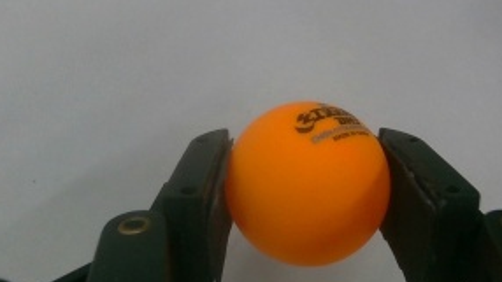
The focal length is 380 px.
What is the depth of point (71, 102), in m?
0.15
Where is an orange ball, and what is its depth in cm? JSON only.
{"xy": [309, 176], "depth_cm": 6.7}
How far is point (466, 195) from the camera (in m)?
0.07
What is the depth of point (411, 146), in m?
0.09
